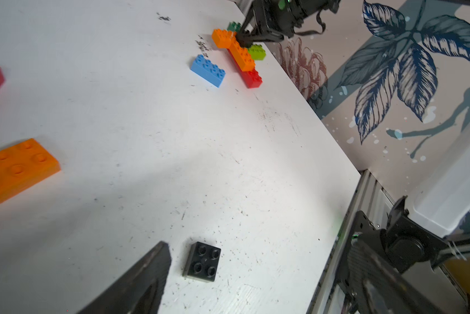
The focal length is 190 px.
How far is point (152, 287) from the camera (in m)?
0.081
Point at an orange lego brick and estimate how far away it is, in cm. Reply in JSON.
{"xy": [222, 36], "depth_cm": 42.2}
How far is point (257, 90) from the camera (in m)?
0.481
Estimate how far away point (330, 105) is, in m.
0.643
